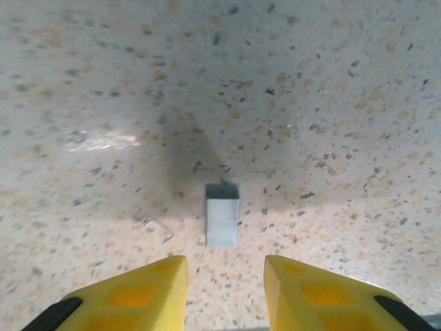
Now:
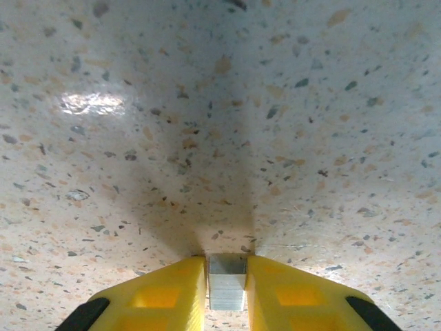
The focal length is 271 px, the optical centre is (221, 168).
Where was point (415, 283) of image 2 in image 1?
[385, 207]
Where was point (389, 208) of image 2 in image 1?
[336, 122]
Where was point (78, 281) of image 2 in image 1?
[84, 234]
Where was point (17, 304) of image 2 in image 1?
[34, 268]
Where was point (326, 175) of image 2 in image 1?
[273, 93]
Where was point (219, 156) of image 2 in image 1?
[184, 85]
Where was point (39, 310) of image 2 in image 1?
[53, 275]
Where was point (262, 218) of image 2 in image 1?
[231, 144]
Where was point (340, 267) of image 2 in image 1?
[312, 193]
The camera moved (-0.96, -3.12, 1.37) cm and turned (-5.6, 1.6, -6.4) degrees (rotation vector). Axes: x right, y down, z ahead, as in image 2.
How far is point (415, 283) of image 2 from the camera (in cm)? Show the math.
Same point in image 1: (385, 207)
Lens distortion: small
Without the rotation = (385, 207) rotated by (5.6, -1.6, 6.4) degrees = (369, 197)
Disparity in y = 197 − 283 = -86 px
Pixels from centre = 197 − 168 = 29 px
Depth = (focal length × move down − pixels from centre × move ahead) / disparity = (271 × (-3.12) − 29 × 1.37) / (-86) = (-845.52 − 39.73) / (-86) = -885.25 / (-86) = 10.3 cm
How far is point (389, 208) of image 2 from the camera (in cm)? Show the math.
Same point in image 1: (336, 122)
Lens distortion: small
Without the rotation = (336, 122) rotated by (5.6, -1.6, 6.4) degrees = (335, 108)
Disparity in y = 108 − 208 = -100 px
Pixels from centre = 108 − 168 = -60 px
Depth = (focal length × move down − pixels from centre × move ahead) / disparity = (271 × (-3.12) − (-60) × 1.37) / (-100) = (-845.52 − (-82.2)) / (-100) = -763.32 / (-100) = 7.6 cm
